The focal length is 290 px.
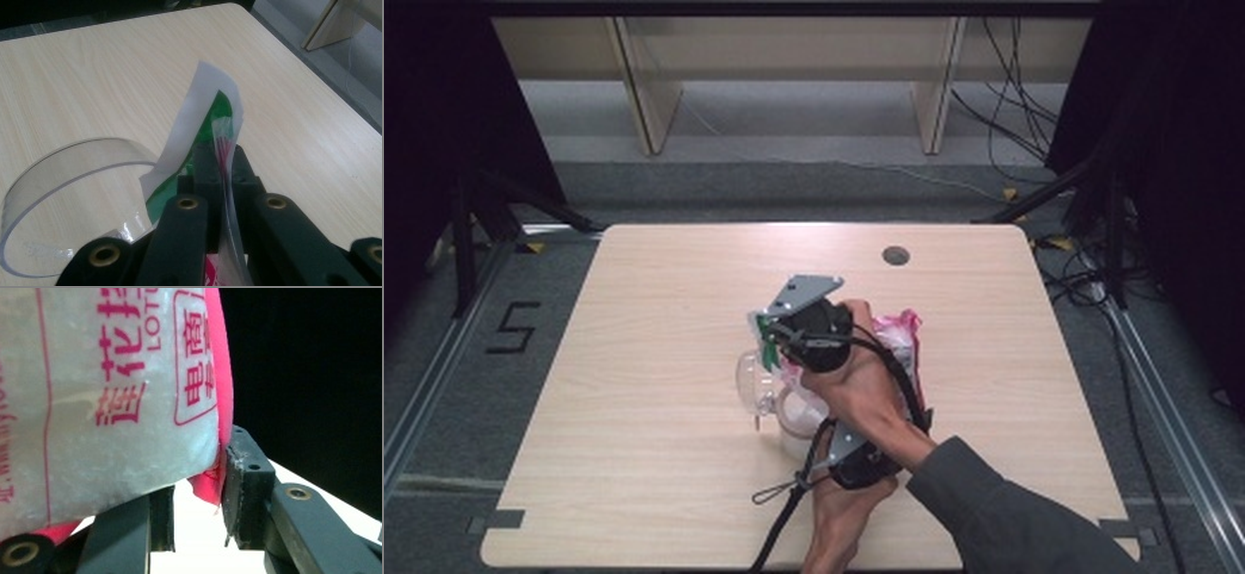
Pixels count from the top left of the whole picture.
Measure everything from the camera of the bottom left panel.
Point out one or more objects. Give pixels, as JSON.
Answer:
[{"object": "pink-and-white bag", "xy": [46, 392]}]

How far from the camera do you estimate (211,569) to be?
189mm

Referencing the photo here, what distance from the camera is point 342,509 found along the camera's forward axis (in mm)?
266

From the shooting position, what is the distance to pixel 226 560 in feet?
0.645

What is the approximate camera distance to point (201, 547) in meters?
0.201

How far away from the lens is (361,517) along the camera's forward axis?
26.3 centimetres
